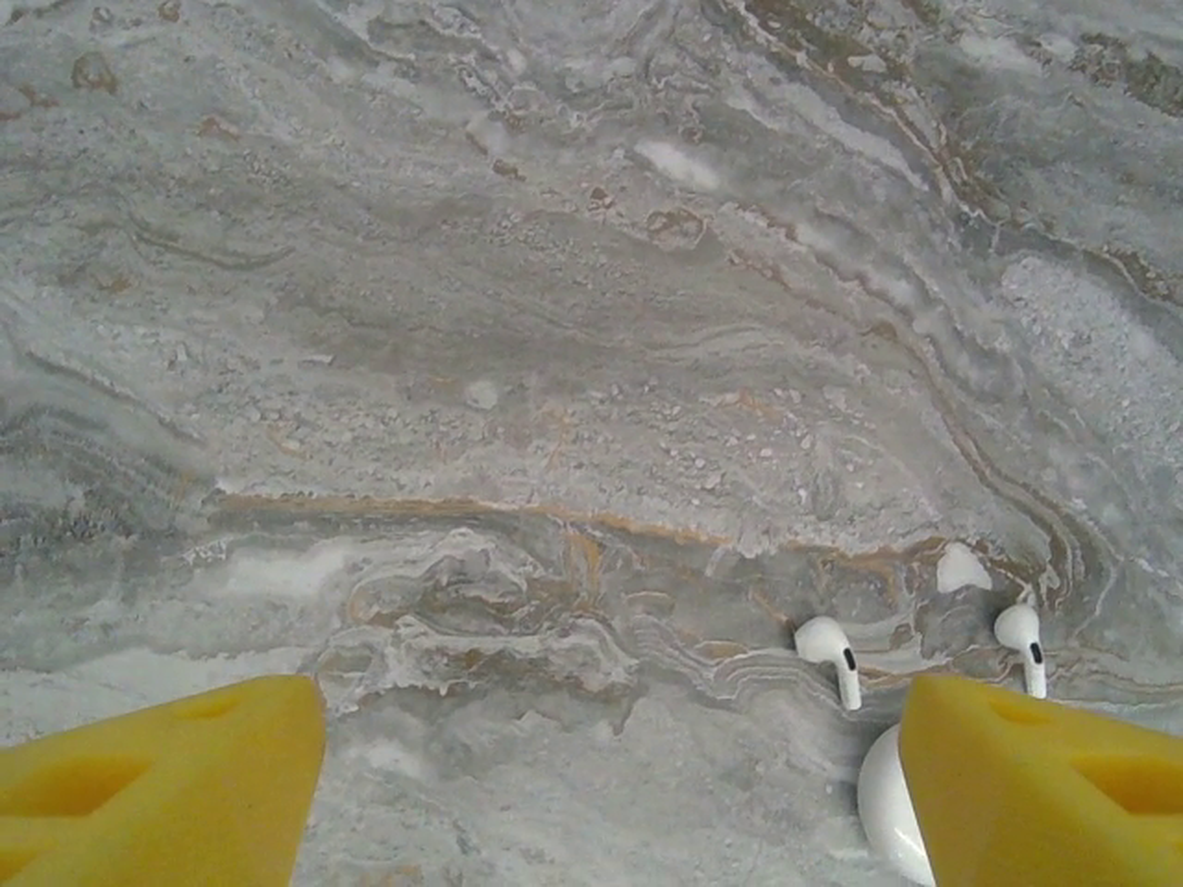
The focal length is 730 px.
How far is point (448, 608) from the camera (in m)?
0.23
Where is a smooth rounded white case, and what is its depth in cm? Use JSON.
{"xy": [882, 804], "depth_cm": 22.1}
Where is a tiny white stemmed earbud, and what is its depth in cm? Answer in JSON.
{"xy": [827, 651], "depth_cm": 23.4}
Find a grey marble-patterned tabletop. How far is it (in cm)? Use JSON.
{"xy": [555, 333], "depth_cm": 24.9}
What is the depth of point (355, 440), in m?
0.23
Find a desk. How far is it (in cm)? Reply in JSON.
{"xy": [463, 370], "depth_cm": 24.1}
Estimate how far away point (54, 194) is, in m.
0.23
